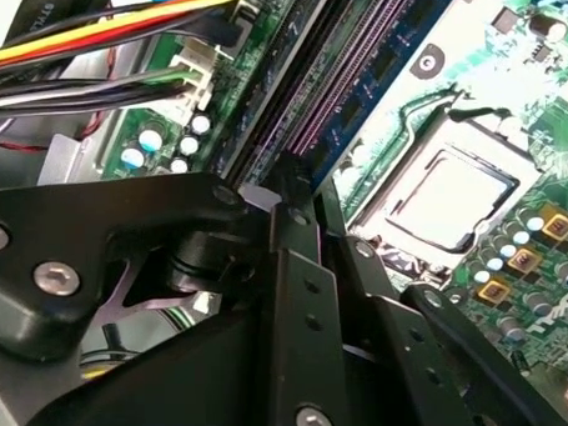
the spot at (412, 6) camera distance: 14cm
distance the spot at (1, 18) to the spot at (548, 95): 19cm
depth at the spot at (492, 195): 19cm
